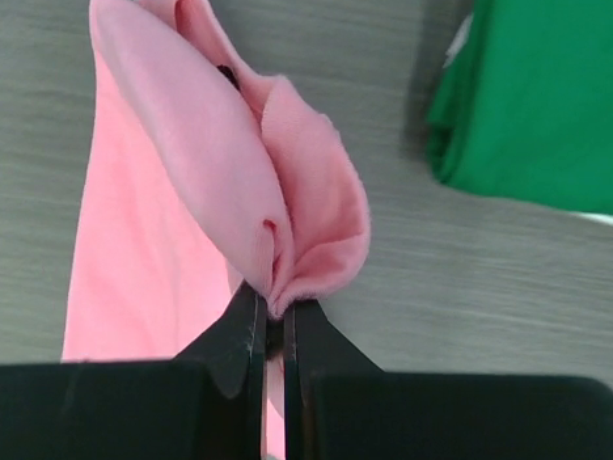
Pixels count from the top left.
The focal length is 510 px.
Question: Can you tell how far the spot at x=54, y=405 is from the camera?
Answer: I'd say 3.3 cm.

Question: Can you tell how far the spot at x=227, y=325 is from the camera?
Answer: I'd say 10.2 cm.

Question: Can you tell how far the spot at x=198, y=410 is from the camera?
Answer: I'd say 3.9 cm.

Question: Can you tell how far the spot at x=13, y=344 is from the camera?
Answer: I'd say 31.1 cm.

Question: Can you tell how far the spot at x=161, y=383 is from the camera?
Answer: I'd say 3.4 cm.

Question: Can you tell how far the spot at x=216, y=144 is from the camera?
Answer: I'd say 15.1 cm.

